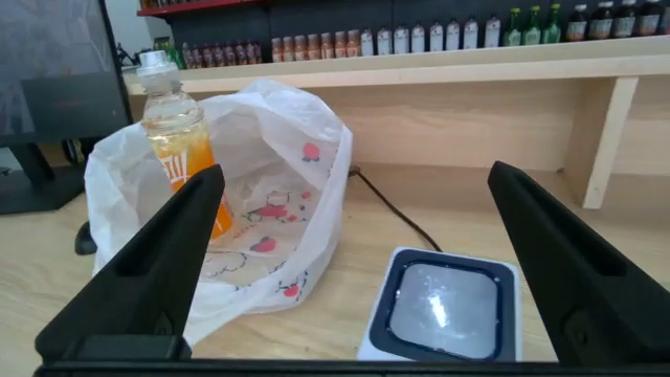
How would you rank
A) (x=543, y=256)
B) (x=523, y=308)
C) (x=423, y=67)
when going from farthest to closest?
(x=423, y=67)
(x=523, y=308)
(x=543, y=256)

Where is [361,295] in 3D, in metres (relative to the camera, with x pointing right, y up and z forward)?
(0.030, -0.106, 0.338)

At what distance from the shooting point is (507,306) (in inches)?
8.89

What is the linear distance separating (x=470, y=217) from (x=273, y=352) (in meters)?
0.282

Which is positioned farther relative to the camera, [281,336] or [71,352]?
[281,336]

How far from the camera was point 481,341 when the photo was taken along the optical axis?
8.31 inches

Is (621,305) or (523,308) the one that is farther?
(523,308)

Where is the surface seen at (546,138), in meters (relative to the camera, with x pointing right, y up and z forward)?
(0.311, 0.071, 0.489)

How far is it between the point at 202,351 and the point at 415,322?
0.631 feet

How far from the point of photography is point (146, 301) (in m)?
0.070

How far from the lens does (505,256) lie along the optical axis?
365 millimetres

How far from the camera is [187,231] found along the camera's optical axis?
3.62 inches

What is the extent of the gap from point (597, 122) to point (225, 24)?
2126mm

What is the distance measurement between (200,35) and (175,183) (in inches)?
82.14

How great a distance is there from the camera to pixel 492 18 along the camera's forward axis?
65.87 inches

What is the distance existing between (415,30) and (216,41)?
3.972ft

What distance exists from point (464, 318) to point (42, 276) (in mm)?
498

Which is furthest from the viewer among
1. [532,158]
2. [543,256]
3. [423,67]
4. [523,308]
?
[532,158]

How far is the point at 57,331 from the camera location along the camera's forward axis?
0.062 meters

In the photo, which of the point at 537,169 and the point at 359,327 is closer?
the point at 359,327

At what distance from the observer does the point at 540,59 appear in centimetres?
37.4

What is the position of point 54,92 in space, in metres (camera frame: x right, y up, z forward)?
(-0.463, 0.161, 0.577)

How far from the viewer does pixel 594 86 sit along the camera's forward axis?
40.1 centimetres
